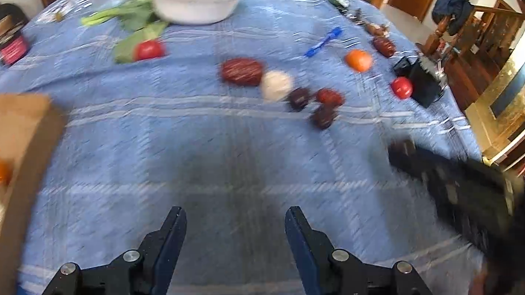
Question: How long is the dark wrinkled date located at x=244, y=72 (inches)?
Answer: 1.5

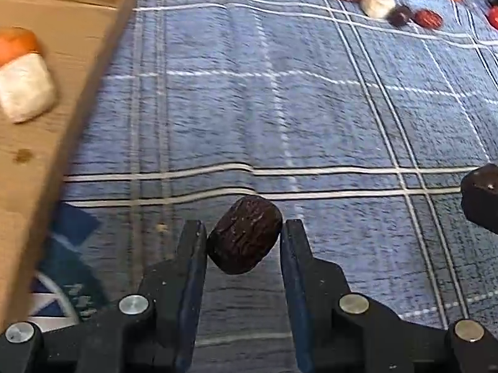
Question: How long is the wrinkled date located at x=247, y=229 (inches)?
Answer: 1.1

